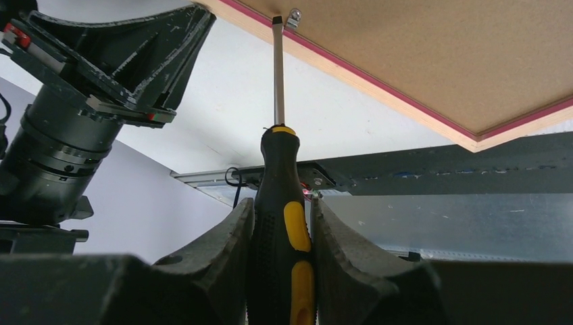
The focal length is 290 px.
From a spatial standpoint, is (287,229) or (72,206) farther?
(72,206)

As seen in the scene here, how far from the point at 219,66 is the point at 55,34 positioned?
0.431 ft

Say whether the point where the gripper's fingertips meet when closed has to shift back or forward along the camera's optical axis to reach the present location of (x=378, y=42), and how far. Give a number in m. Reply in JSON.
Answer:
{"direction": "forward", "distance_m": 0.062}

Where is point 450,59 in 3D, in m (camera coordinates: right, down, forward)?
(0.117, -0.075, 0.207)

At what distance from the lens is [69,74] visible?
7.26 inches

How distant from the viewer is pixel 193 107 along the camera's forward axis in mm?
375

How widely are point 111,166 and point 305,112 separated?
45.3 centimetres

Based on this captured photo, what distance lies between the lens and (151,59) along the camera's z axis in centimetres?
20.5

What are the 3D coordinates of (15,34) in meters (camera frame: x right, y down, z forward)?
(-0.176, -0.084, 0.187)

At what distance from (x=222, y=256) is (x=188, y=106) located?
33.4cm

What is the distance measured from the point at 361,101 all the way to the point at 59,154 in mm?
251

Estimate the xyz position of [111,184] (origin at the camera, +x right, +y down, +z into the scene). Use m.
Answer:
(-0.349, 0.038, 0.577)

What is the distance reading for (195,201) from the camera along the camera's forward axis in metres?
0.732

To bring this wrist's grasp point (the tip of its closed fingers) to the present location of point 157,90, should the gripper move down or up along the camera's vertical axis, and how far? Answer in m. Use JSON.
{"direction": "up", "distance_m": 0.072}

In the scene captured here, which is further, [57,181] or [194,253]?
[57,181]

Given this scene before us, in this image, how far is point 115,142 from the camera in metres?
0.583

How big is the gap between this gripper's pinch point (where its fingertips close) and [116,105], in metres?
0.135

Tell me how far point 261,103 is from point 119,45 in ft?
0.510

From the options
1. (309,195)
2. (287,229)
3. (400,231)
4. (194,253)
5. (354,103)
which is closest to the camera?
(194,253)

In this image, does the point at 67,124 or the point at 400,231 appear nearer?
the point at 67,124

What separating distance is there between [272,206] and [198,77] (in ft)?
0.788

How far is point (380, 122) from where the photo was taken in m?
0.306

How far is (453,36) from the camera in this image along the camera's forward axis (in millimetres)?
191

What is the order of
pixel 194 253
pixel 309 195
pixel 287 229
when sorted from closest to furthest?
pixel 194 253
pixel 287 229
pixel 309 195

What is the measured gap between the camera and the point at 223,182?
62.0cm

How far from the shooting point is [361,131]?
0.328 meters

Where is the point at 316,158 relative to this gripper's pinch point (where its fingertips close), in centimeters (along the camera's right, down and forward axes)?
(4.3, -2.7, 26.5)
